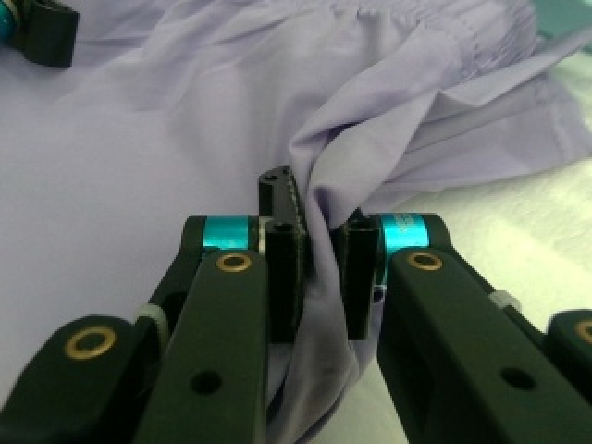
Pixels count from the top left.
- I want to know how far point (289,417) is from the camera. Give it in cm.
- 8.4 cm.
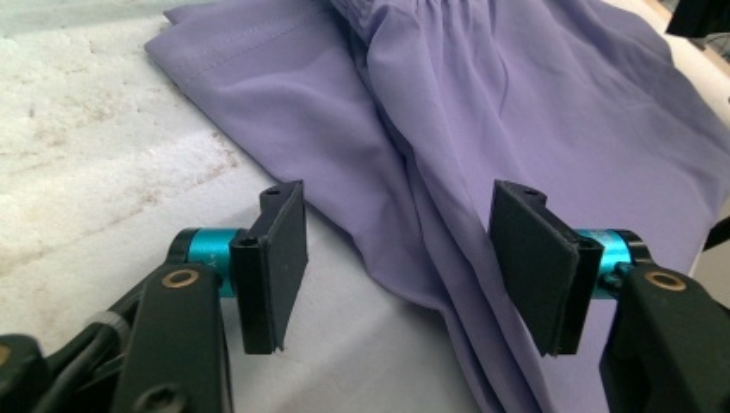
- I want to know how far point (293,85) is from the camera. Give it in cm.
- 12.4 cm.
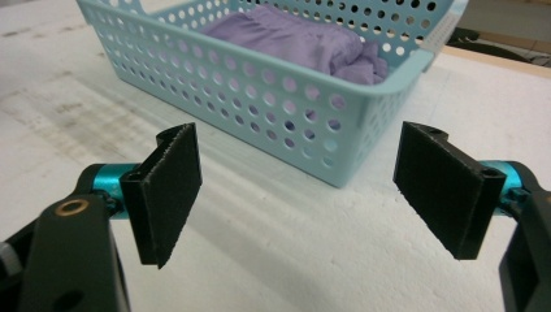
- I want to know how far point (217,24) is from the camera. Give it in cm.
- 32.6 cm.
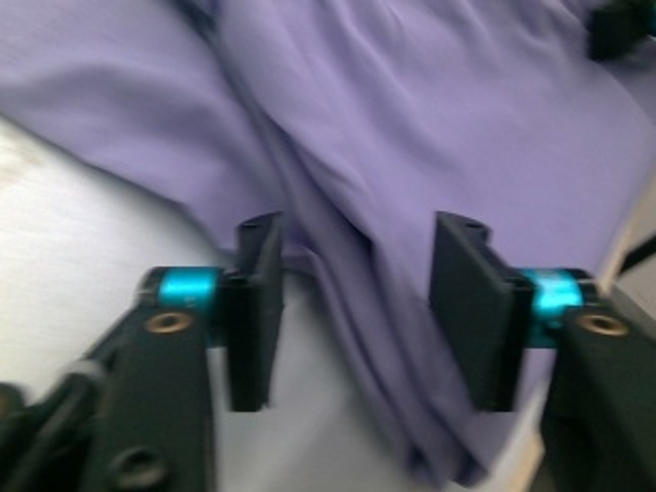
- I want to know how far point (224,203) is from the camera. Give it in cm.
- 10.9 cm.
